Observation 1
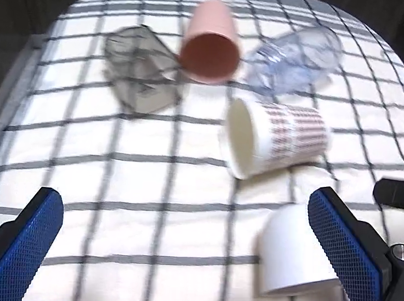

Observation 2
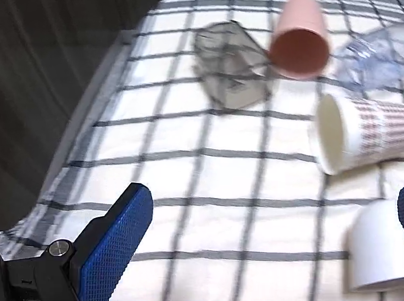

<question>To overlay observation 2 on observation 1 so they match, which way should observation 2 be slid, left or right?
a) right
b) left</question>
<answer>b</answer>
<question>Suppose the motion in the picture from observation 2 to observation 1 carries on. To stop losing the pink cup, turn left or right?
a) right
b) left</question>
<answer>b</answer>
